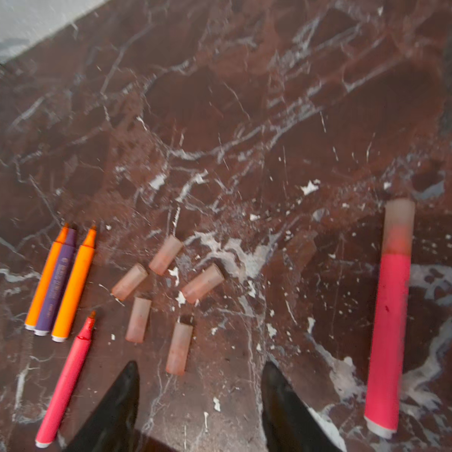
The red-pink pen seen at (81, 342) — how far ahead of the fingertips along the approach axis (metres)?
0.118 m from the fingertips.
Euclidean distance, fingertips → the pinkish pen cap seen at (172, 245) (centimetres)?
About 15.2 cm.
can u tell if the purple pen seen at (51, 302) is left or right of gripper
Left, judging by the image.
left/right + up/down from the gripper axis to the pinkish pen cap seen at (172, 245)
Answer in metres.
It's 0.020 m left and 0.035 m down in the gripper's frame.
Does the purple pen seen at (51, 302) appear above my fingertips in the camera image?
Yes.
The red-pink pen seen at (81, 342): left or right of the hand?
Left!
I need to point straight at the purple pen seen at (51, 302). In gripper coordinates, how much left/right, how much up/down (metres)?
Aligning the claw with the purple pen seen at (51, 302) in the end effector's frame takes 0.163 m left and 0.115 m down.
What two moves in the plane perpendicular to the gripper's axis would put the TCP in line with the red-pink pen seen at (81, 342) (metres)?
The sideways and vertical offset from the gripper's axis to the red-pink pen seen at (81, 342) is 0.112 m left and 0.122 m down.
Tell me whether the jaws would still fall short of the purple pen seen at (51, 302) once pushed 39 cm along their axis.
No
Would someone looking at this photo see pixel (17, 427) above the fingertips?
No.
